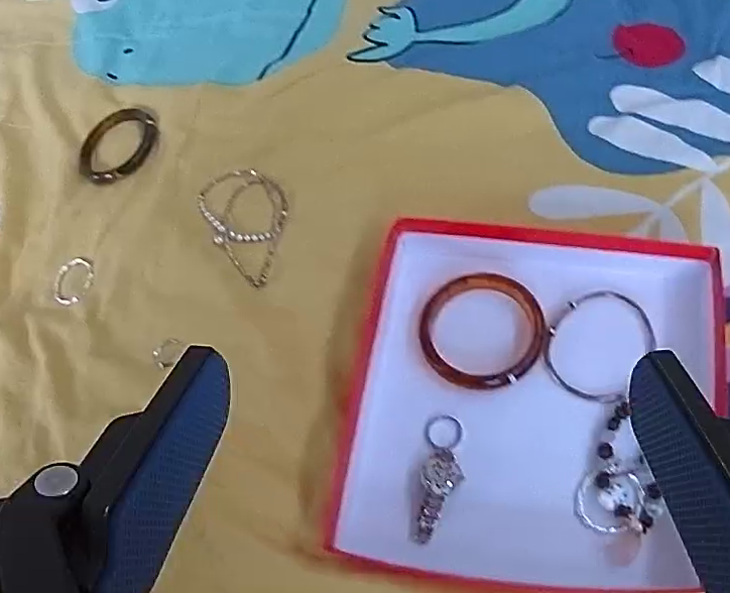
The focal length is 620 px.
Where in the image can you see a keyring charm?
[439, 478]

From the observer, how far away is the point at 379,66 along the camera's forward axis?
479 mm

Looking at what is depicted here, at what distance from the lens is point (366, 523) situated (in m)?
0.34

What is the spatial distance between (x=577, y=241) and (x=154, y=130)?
350 millimetres

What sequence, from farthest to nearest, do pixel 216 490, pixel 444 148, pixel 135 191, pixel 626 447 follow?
pixel 135 191 → pixel 444 148 → pixel 216 490 → pixel 626 447

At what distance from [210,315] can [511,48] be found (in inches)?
12.25

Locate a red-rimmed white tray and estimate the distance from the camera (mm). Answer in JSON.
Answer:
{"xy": [556, 243], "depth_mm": 364}

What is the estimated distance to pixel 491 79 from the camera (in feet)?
1.49

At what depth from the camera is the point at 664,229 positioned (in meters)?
0.38

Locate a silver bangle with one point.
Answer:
(603,347)

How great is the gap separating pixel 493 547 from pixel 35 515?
0.977ft

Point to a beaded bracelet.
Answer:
(618,488)

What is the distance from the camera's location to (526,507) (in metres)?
0.33

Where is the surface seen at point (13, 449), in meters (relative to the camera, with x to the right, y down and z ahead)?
(-0.253, 0.119, 0.390)

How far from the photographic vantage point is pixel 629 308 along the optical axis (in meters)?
0.36

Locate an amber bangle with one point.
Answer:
(482, 332)

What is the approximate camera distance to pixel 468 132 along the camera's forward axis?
435mm

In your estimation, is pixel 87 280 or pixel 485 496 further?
pixel 87 280

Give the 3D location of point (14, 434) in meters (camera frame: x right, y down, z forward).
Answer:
(-0.254, 0.109, 0.396)

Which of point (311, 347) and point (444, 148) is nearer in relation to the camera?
point (311, 347)

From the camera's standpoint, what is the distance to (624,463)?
32.7cm

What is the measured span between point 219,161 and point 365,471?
26.0 centimetres
